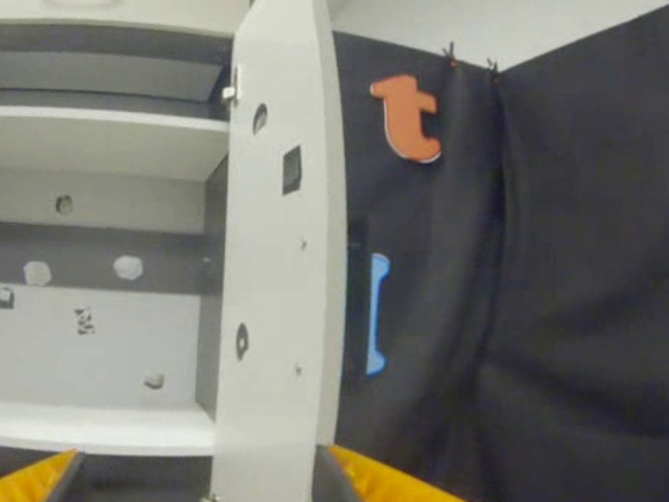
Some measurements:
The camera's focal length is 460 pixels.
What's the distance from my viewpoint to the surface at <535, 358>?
Approximately 99.6 centimeters.
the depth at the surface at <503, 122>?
Approximately 124.0 centimeters.
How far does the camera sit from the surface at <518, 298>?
Approximately 108.5 centimeters.
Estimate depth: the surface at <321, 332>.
Approximately 29.0 centimeters.
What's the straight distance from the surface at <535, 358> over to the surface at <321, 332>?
Approximately 90.4 centimeters.
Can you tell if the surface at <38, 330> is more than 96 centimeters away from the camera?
No.
